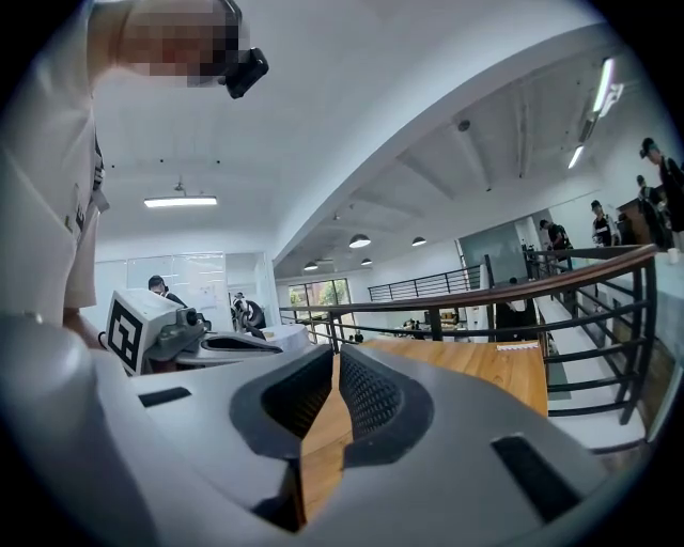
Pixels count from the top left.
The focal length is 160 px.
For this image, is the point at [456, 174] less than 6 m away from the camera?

Yep.

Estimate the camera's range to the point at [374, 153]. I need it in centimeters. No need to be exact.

Depth: 115 cm.

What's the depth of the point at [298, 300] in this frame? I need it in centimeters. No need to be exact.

Estimated at 718 cm.

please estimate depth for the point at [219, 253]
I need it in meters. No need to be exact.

It's 3.12 m away.

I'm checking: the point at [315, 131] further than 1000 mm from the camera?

Yep.

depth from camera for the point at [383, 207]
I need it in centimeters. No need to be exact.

Approximately 511 cm.

